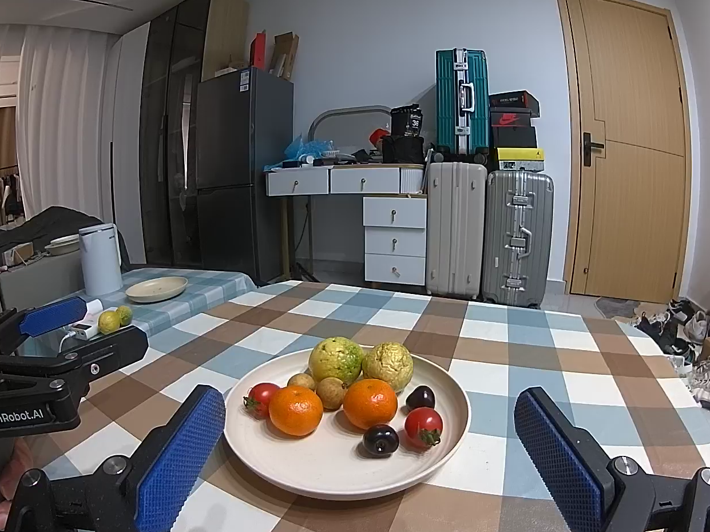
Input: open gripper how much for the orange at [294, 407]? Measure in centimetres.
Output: That'd be about 4 cm.
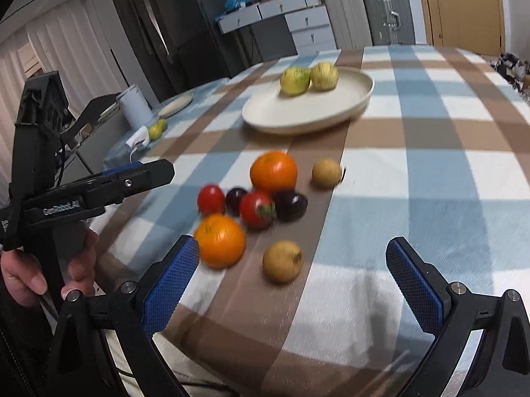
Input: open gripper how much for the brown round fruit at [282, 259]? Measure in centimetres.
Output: That'd be about 3 cm.
